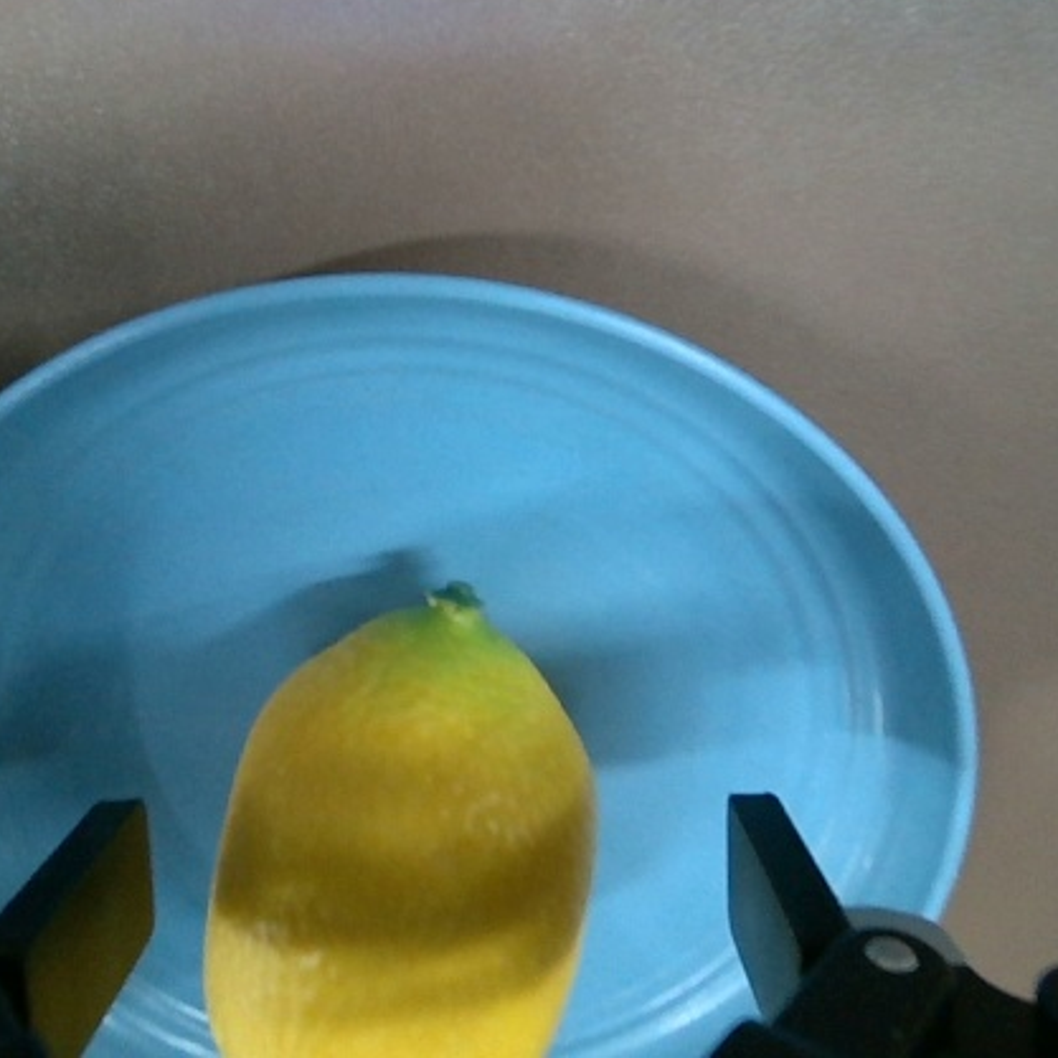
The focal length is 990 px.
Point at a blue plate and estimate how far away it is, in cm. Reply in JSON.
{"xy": [653, 498], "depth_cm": 16.4}
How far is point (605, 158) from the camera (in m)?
0.155
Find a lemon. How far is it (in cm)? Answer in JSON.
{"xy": [404, 830], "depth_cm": 13.7}
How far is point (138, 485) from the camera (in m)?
0.166
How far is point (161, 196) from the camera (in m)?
0.157
